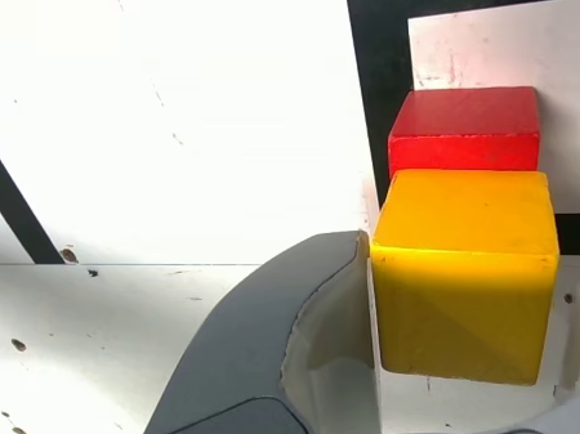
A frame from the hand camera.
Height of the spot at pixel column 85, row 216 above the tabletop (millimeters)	0
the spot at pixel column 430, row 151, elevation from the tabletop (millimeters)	40
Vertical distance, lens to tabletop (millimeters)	170
